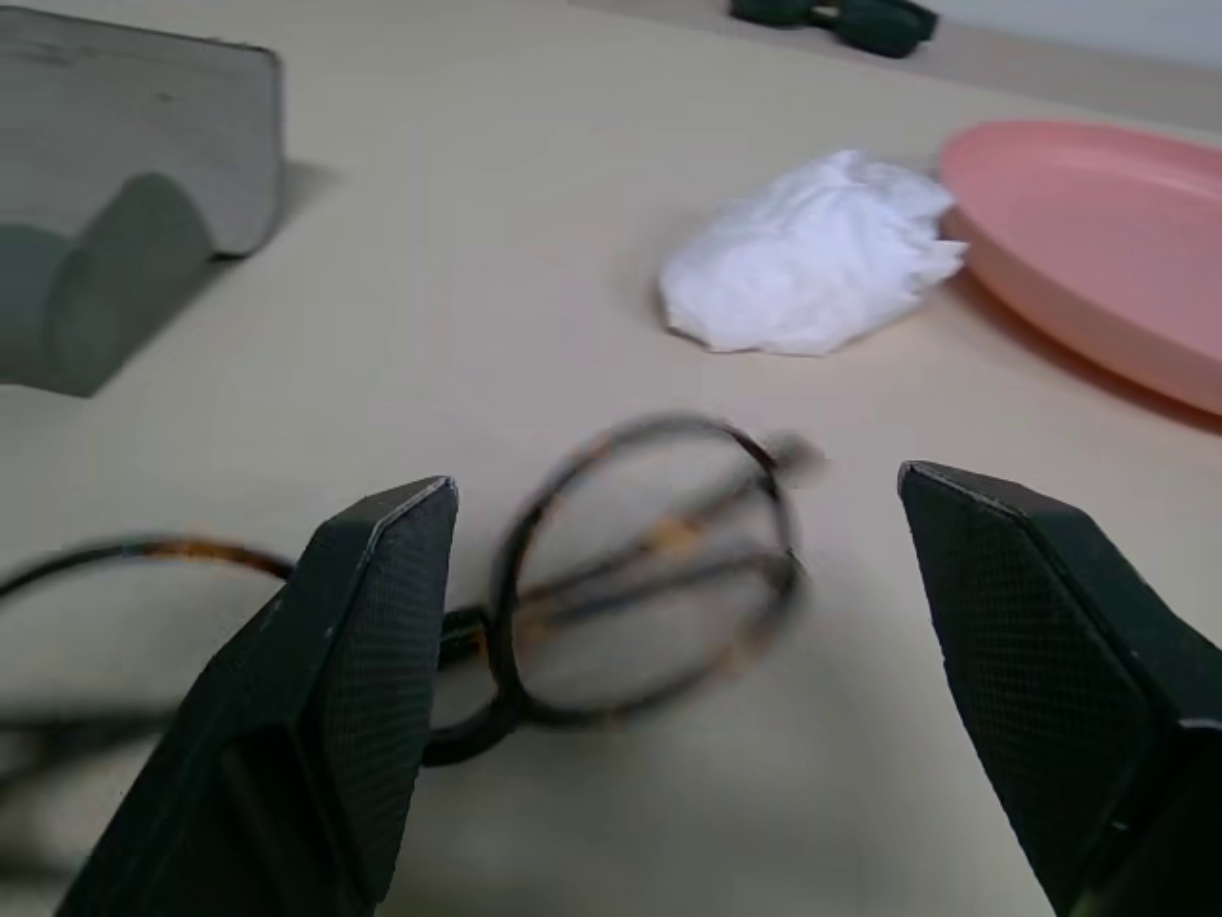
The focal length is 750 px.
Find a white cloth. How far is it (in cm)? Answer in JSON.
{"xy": [812, 262], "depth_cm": 21.0}
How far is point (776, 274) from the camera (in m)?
0.21
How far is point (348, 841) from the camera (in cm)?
6.5
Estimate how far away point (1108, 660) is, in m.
0.06
